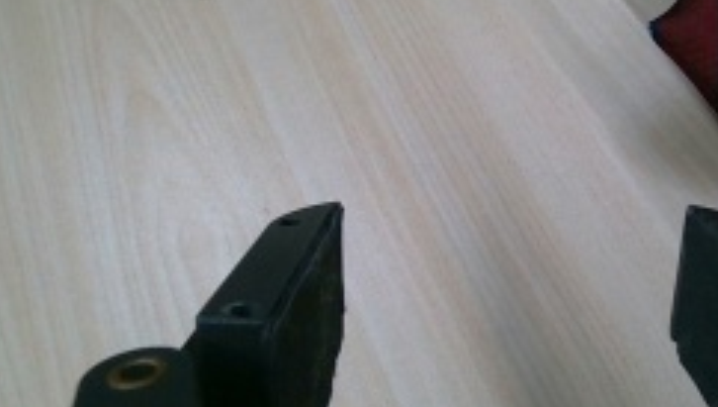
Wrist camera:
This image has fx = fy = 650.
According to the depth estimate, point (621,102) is 6.8 inches from the camera.
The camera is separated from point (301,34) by 8.3 inches.
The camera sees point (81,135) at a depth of 8.7 inches.
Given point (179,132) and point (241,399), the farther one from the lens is point (179,132).
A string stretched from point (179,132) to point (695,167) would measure 6.1 inches.
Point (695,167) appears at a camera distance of 6.4 inches.
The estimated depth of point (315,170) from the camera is 7.6 inches.
